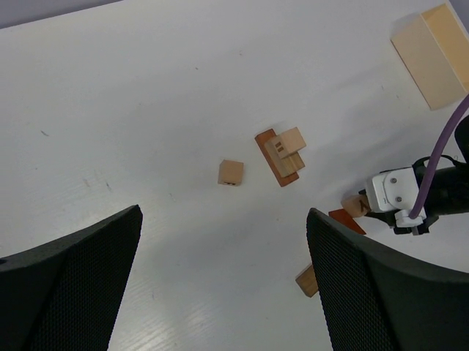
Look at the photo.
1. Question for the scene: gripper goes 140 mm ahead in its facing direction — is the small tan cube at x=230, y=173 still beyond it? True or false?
true
